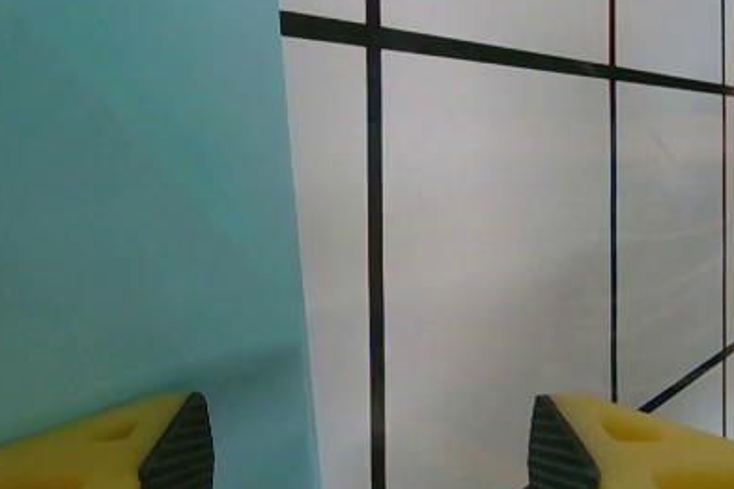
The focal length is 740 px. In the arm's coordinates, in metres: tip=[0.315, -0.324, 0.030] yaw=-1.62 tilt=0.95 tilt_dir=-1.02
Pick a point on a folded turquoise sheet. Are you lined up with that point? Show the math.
Folded turquoise sheet: at (45, 133)
Going straight down, the gripper lands at: (246, 390)
Gap right in the picture ≈ -0.031 m
Gap up in the picture ≈ 0.037 m
Picture right, in the arm's axes = (cos(yaw), sin(yaw)) = (cos(-1.62), sin(-1.62)) = (-0.049, -0.999)
Picture up, in the arm's axes = (-sin(yaw), cos(yaw)) = (0.999, -0.049)
Move = gap right * picture right + gap up * picture up = -0.031 * (-0.049, -0.999) + 0.037 * (0.999, -0.049) = (0.038, 0.029) m
Target = tip + move = (0.315, -0.324) + (0.038, 0.029) = (0.353, -0.295) m
Length of the move = sqrt(0.038^2 + 0.029^2) = 0.048 m
Lined up (within 0.02 m)? 0.048 >= 0.02, so no
